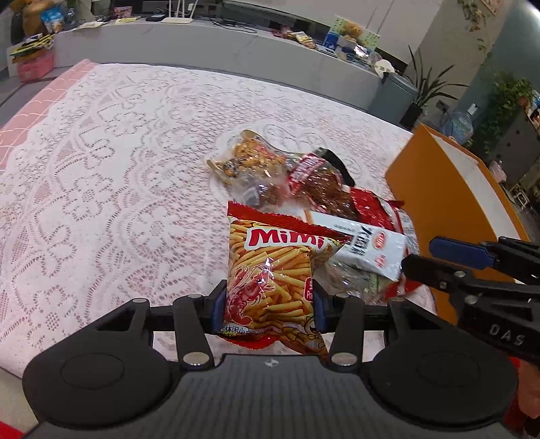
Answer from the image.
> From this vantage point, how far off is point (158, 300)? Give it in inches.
7.4 in
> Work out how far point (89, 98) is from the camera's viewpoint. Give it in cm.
31.8 cm
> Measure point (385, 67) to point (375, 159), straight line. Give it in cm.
159.0 cm
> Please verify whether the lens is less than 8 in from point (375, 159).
no
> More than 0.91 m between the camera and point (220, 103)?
no
